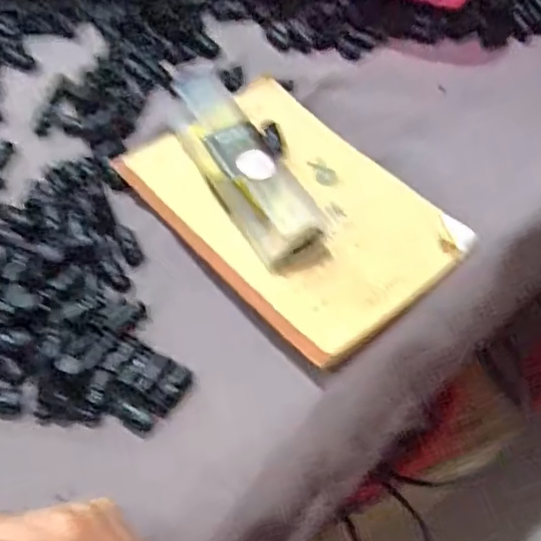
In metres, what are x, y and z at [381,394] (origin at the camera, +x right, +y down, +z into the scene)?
(0.070, 0.078, 0.386)

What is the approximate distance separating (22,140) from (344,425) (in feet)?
1.013

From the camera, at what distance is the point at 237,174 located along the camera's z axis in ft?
1.290

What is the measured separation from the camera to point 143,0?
0.537 meters

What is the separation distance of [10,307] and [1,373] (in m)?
0.039

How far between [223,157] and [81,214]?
10.1 cm

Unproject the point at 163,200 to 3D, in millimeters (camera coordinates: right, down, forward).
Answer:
(-73, -48, 423)

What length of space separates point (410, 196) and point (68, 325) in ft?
0.778

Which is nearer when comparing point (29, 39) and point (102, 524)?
point (102, 524)

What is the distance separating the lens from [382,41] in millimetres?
516

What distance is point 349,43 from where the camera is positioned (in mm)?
511

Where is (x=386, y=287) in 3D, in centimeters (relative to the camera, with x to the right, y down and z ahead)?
(7.3, 1.1, 38.6)

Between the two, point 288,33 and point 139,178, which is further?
point 288,33

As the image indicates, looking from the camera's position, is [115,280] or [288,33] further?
[288,33]

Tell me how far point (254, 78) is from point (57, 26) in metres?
0.176

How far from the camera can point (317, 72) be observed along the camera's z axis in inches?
19.58

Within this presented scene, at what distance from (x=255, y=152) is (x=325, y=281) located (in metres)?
0.095

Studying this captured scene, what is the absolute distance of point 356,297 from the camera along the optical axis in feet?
1.254

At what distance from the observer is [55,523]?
0.265 m

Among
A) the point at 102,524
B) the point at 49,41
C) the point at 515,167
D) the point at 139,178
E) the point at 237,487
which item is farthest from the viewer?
the point at 49,41

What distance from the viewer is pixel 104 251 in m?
0.397

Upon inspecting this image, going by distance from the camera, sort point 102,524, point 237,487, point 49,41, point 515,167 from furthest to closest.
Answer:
point 49,41
point 515,167
point 237,487
point 102,524

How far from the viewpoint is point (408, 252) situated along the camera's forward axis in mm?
400
